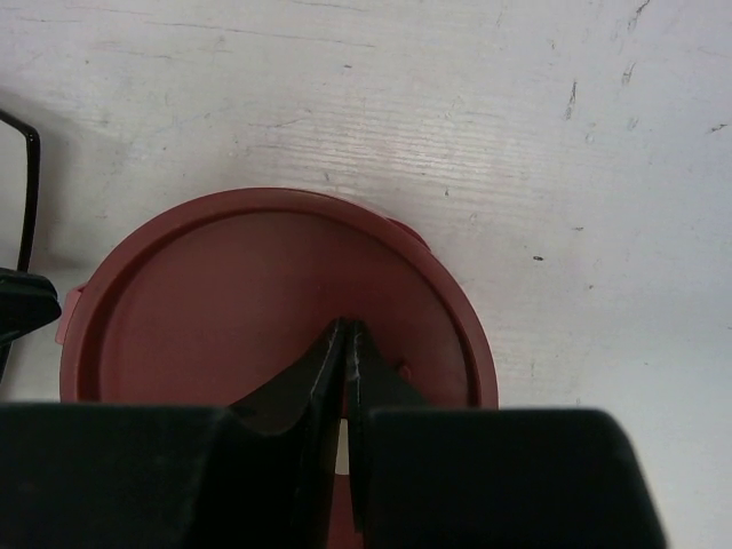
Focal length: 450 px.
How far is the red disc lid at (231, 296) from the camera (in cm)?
14.4
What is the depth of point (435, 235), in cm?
20.3
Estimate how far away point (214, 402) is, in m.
0.157
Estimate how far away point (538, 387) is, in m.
0.214
